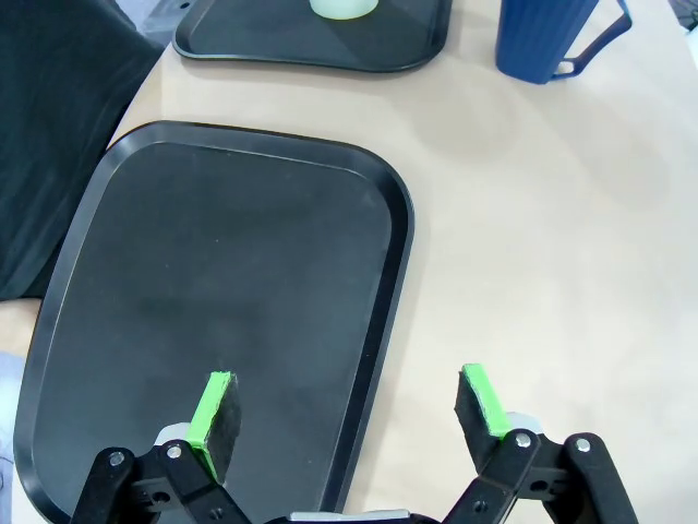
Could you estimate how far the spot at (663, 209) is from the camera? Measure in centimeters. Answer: 25.2 cm
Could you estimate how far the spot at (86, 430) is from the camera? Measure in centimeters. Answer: 22.8 cm
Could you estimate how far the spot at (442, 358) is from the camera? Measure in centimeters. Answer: 23.4 cm
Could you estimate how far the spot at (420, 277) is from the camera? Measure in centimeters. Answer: 24.9 cm
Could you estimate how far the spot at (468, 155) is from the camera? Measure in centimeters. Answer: 27.2 cm
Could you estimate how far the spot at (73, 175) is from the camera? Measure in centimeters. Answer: 30.2 cm
